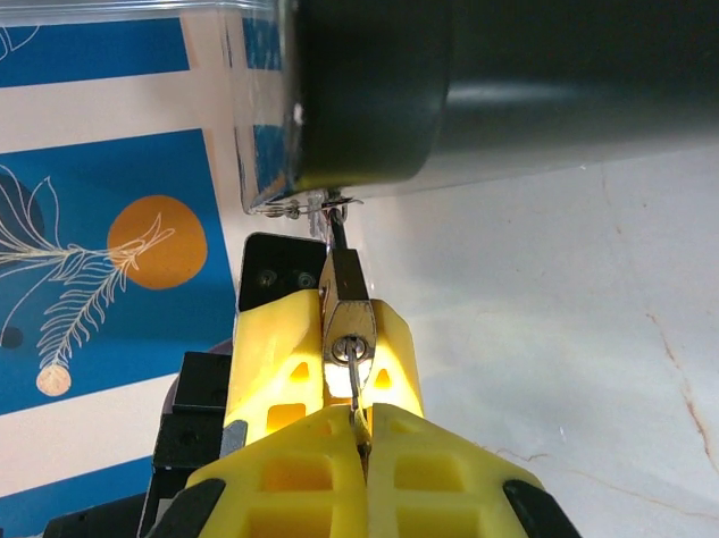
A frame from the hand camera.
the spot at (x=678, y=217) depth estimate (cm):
10.6
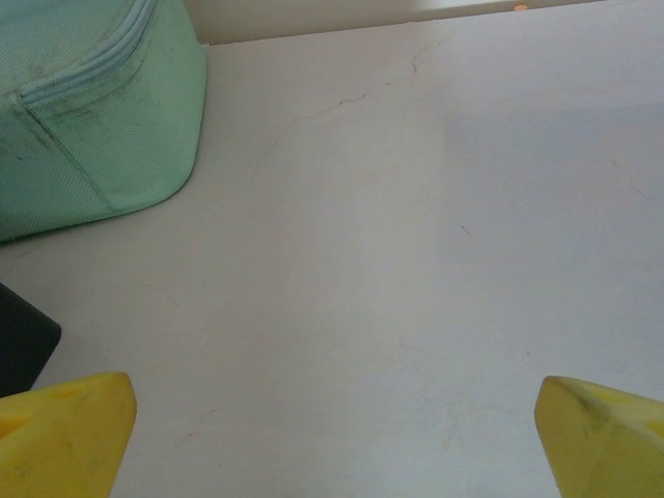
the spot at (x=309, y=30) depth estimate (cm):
40.4
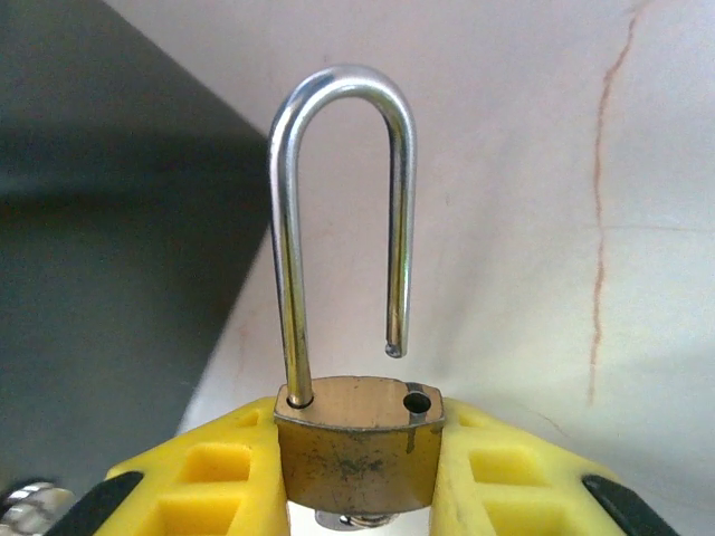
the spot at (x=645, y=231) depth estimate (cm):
7.9
